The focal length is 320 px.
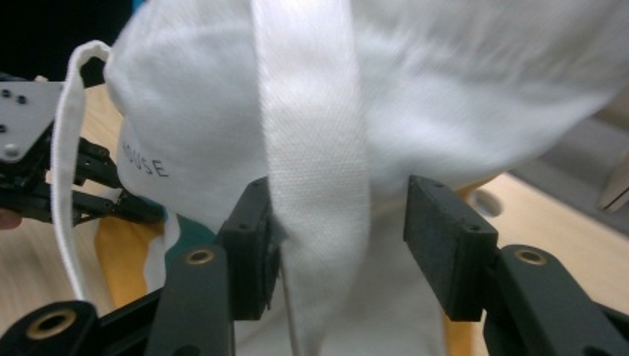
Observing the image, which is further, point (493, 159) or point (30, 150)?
point (30, 150)

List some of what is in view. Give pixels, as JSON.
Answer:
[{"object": "strap", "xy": [315, 149]}]

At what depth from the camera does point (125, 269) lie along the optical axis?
0.293 meters

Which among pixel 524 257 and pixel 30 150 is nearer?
pixel 524 257

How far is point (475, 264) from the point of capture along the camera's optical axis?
72 millimetres

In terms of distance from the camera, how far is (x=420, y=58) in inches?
4.70

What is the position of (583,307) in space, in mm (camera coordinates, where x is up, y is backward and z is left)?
(-22, -54, -45)

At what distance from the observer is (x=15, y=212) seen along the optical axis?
0.214 m

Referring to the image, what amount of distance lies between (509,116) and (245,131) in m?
0.115

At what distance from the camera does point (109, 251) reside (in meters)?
0.303

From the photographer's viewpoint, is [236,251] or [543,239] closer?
[236,251]

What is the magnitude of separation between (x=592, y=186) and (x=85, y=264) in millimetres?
2071

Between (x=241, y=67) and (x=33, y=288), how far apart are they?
0.292 meters

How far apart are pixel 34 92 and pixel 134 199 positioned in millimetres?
101

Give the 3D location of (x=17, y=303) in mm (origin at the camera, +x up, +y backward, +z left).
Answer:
(-104, -266, 246)

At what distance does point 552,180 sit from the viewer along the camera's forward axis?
5.225ft

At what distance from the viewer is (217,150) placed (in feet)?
0.469

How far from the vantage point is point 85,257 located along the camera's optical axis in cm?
30.2
